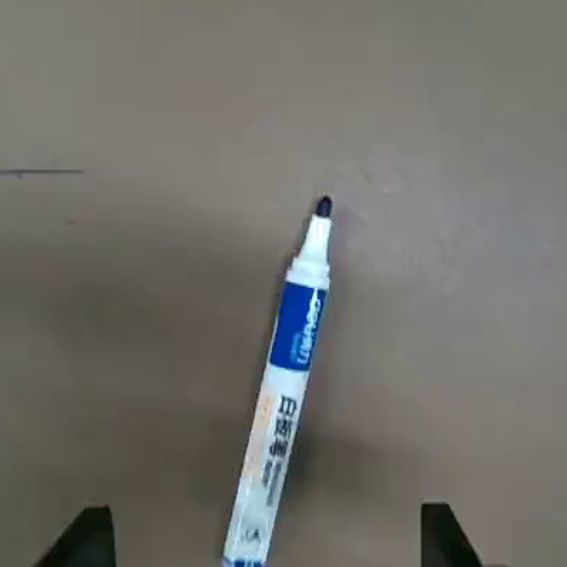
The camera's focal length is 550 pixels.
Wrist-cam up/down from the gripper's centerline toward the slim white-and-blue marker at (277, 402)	up
